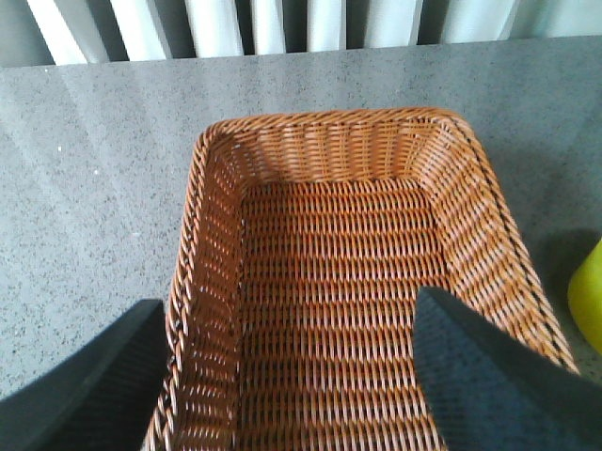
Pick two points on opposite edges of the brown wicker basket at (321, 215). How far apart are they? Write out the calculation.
Real size ≈ 24.3 cm
Opposite edges: (174, 279), (537, 279)
Apparent size = 537 - 174 = 363 px
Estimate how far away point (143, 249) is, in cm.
41.4
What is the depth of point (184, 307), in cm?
30.0
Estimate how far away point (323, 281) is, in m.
0.38
